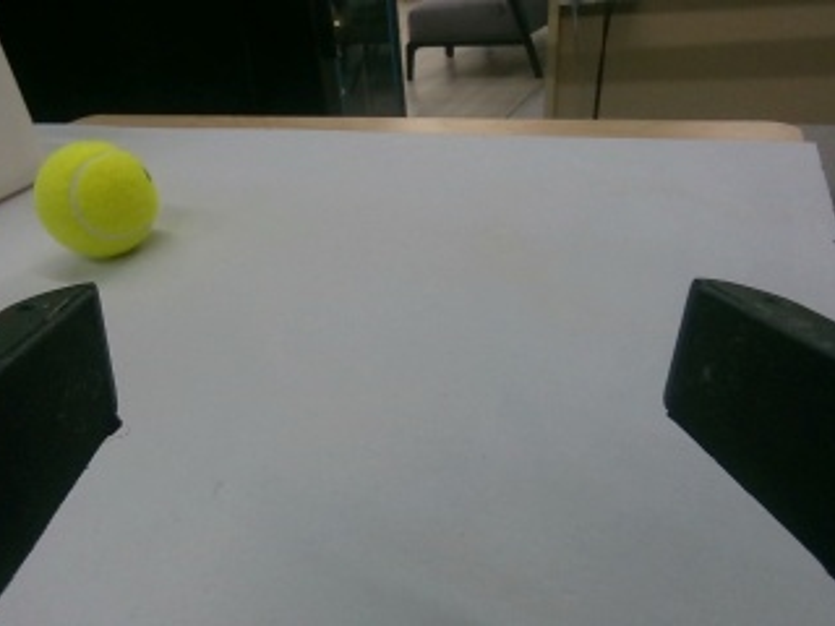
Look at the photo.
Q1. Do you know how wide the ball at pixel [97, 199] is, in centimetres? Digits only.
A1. 6.4

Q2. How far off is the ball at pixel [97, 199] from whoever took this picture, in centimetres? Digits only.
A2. 30.2

